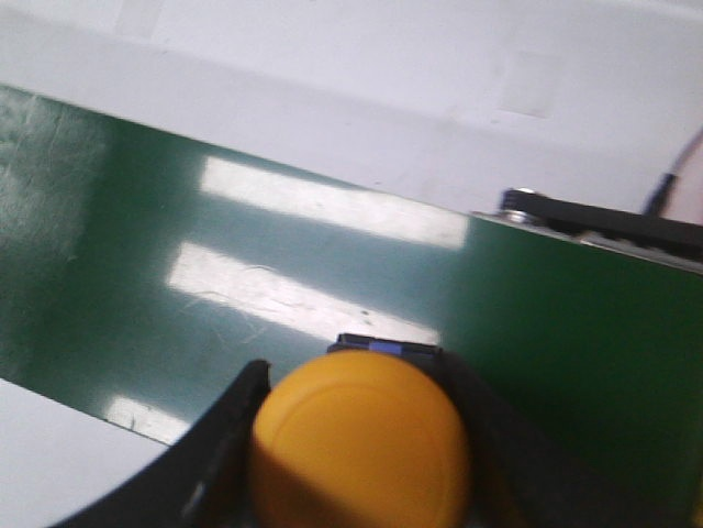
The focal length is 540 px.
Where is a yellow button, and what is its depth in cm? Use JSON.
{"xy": [359, 446], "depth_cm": 8.1}
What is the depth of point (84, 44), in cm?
38.7
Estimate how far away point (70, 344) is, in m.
0.274
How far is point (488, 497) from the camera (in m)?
0.076
